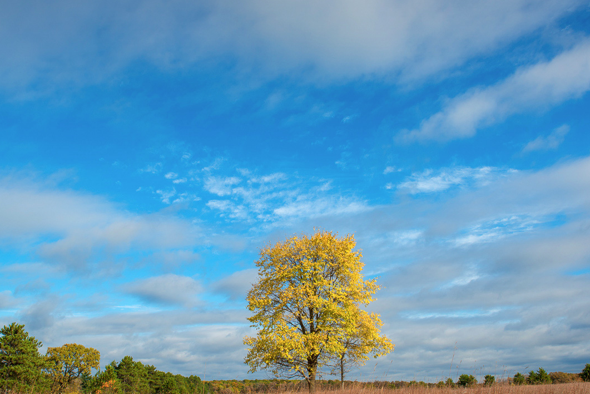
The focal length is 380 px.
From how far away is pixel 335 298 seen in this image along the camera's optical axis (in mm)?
22795

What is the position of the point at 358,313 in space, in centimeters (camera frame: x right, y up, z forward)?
(363, -702, 2265)

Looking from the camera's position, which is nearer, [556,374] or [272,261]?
[272,261]

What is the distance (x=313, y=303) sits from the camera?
864 inches

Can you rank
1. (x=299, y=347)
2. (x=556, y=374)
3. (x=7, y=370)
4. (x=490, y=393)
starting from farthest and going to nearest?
(x=7, y=370) → (x=556, y=374) → (x=299, y=347) → (x=490, y=393)

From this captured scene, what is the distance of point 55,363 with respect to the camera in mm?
51584

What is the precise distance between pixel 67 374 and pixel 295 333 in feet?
159

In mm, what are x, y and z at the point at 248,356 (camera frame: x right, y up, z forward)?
(-2794, -9597, 21990)

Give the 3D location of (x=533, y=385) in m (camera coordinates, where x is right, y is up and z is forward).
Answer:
(9.63, -7.82, 16.33)

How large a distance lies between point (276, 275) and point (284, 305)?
5.96 ft

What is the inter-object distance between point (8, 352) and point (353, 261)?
141ft

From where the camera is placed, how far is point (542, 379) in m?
26.6

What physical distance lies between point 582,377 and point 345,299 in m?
16.9

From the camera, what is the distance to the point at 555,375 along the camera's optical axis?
99.9 ft

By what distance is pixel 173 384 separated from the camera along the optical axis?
63068 millimetres

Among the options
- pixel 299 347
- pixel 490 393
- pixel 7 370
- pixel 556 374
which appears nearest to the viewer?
pixel 490 393

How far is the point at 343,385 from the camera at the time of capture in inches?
499

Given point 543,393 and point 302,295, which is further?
point 302,295

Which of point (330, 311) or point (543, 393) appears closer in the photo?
point (543, 393)

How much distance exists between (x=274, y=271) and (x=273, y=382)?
12724 millimetres

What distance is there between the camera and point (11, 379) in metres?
38.5

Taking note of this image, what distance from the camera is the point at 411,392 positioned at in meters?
10.7

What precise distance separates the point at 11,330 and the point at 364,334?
42679mm
